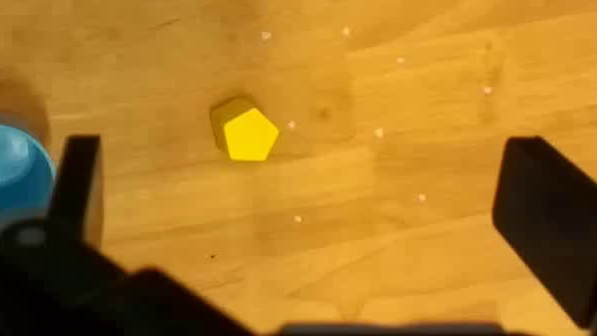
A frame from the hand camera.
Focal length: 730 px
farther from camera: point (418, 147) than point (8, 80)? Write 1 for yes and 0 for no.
1
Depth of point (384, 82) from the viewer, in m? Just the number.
0.572
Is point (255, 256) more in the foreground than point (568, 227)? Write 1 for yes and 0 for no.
0
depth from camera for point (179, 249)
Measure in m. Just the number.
0.548
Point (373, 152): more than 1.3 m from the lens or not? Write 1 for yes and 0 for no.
0
